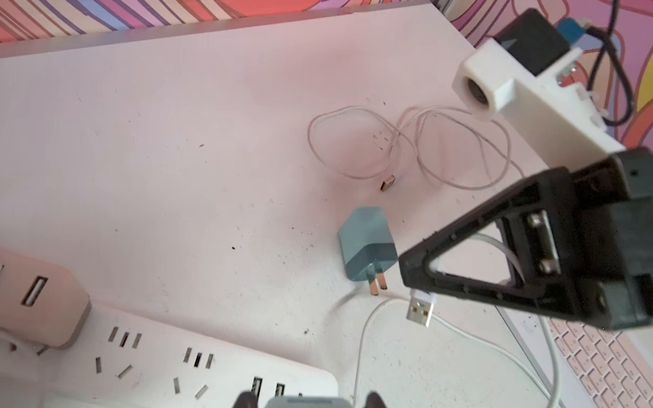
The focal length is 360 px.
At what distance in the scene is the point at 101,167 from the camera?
0.836ft

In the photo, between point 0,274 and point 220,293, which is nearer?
point 0,274

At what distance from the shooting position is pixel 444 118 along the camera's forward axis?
1.509 ft

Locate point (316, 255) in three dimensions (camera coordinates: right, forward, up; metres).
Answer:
(-0.009, 0.289, -0.039)

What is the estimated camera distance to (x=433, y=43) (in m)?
0.551

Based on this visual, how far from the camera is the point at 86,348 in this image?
178 millimetres

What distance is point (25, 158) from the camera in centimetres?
23.7

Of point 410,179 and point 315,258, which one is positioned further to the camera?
point 410,179

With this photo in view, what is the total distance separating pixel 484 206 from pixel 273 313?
15.2cm

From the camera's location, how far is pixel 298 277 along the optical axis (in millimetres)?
273

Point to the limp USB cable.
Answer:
(420, 311)

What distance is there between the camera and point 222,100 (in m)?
0.334

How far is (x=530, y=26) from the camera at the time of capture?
0.202 m

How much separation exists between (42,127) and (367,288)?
0.273 m

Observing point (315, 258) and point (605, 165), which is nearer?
point (605, 165)

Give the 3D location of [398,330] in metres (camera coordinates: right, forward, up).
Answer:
(0.056, 0.284, -0.094)

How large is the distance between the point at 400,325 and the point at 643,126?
49.8cm

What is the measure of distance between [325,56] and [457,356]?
32.9cm
